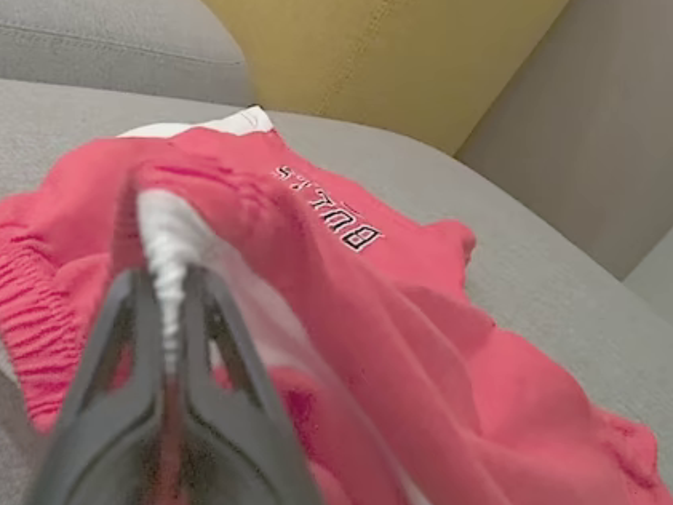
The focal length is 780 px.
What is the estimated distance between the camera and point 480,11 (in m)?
0.816

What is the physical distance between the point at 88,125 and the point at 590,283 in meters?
0.383

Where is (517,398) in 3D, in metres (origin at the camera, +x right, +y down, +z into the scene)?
(0.061, 0.051, 0.294)

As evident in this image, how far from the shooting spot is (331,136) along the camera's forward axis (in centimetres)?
59.2

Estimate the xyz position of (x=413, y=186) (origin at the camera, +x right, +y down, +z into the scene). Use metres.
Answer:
(0.051, -0.047, 0.575)

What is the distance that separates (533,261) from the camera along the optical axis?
1.879 feet

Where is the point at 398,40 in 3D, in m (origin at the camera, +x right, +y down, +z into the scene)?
(0.057, -0.204, 0.776)

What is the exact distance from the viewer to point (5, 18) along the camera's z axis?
51.4 cm

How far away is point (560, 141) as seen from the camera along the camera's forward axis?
0.968 metres

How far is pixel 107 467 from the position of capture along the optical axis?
0.071 meters

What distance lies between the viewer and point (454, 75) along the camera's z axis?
870mm

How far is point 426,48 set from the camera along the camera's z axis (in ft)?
2.622

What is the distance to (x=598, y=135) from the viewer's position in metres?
0.946
